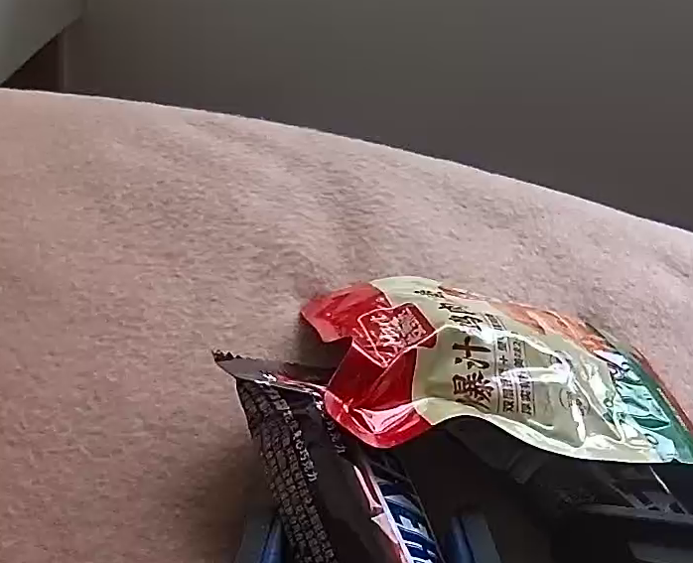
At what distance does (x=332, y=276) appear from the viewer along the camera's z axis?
0.581 feet

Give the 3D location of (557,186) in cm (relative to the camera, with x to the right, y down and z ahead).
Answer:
(25.0, -11.9, 69.9)

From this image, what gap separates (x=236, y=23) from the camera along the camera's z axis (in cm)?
59.1

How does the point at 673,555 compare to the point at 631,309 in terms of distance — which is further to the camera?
the point at 631,309

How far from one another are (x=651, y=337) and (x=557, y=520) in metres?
0.099

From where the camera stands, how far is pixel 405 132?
667 mm

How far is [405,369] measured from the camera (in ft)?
0.406

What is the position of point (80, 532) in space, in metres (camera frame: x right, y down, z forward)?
(-0.055, 0.049, 0.108)

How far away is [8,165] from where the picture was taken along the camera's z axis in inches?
7.01

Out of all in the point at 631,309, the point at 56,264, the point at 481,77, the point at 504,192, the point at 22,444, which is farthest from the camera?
the point at 481,77

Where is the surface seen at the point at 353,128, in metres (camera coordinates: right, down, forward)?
(0.007, -0.172, 0.670)

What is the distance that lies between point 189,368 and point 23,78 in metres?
0.602

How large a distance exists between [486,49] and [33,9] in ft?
1.462

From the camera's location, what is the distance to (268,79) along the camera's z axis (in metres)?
0.634

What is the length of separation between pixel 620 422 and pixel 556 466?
2.0 cm

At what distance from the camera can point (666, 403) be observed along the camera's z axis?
142mm

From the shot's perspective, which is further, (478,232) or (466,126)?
(466,126)

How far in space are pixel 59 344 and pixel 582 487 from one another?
12.6 cm

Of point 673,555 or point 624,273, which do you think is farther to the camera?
point 624,273

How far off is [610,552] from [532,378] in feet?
0.136

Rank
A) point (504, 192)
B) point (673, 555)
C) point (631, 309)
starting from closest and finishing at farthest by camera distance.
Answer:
point (673, 555), point (631, 309), point (504, 192)

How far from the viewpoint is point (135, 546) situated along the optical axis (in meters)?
0.109

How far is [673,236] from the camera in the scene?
24.6 centimetres
